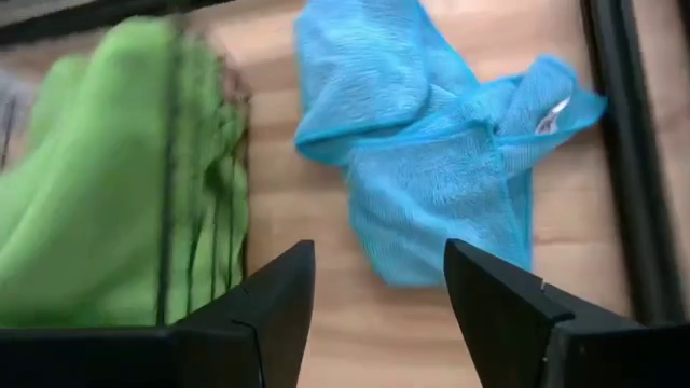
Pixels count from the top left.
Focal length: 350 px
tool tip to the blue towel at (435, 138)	14.6 cm.
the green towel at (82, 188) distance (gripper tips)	16.5 cm.
